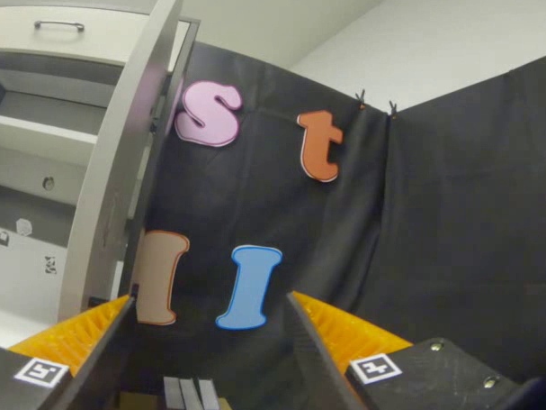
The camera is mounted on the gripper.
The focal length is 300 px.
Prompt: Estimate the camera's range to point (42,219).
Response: 22.7 inches.

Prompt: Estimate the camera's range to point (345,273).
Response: 38.7 inches.

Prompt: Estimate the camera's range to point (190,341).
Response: 31.4 inches.

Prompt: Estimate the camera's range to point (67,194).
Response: 24.1 inches.

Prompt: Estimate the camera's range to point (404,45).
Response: 42.0 inches.

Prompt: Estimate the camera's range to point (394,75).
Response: 44.2 inches.

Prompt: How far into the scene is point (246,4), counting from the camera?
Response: 53.2 inches.

